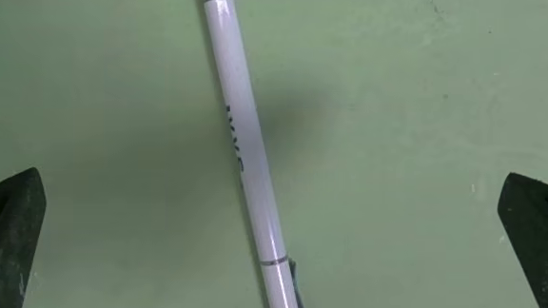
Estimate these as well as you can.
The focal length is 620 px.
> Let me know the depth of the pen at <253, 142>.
193 mm
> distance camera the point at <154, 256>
198 mm
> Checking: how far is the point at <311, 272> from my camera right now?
202 mm
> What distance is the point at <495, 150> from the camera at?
201 mm
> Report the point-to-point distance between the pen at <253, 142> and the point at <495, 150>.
77 mm
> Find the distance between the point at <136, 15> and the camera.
190 mm
